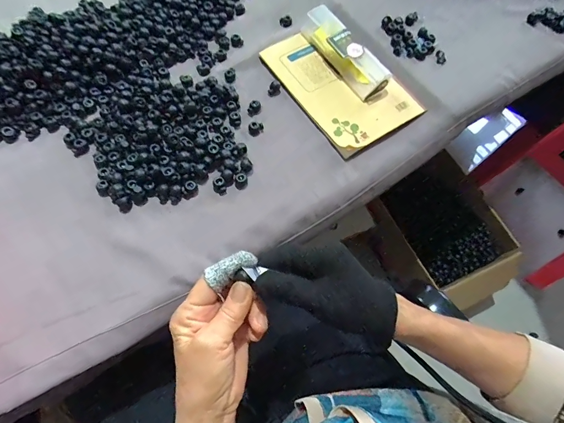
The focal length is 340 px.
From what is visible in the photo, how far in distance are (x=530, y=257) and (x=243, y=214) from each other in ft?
3.874

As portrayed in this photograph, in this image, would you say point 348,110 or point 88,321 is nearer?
point 88,321

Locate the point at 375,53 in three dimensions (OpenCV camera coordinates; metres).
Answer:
(0.142, -0.239, 0.512)

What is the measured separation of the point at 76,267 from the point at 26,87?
0.247 meters

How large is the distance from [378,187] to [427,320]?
0.190 meters

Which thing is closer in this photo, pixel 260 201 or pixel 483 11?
pixel 260 201

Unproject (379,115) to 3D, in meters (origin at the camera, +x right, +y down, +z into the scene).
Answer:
(0.131, -0.128, 0.455)

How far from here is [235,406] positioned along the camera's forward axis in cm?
26.4

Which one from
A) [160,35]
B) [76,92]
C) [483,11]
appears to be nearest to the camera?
[76,92]

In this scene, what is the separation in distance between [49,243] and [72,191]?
64mm

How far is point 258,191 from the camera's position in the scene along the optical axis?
40.7cm

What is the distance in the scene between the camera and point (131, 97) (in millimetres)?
427

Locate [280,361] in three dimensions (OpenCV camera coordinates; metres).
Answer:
(-0.002, 0.193, 0.438)

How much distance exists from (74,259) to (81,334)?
0.084 metres

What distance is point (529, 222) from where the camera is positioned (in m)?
1.075

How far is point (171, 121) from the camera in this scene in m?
0.428

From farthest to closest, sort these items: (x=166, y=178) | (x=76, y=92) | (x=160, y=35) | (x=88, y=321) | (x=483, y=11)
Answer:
(x=483, y=11)
(x=160, y=35)
(x=76, y=92)
(x=166, y=178)
(x=88, y=321)

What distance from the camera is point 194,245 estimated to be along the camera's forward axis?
1.231ft

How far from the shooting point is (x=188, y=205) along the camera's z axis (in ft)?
1.287

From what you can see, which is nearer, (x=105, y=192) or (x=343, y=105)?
(x=105, y=192)

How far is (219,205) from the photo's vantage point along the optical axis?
1.303 ft

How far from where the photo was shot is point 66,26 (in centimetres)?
45.6

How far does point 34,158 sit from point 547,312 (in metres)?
1.573
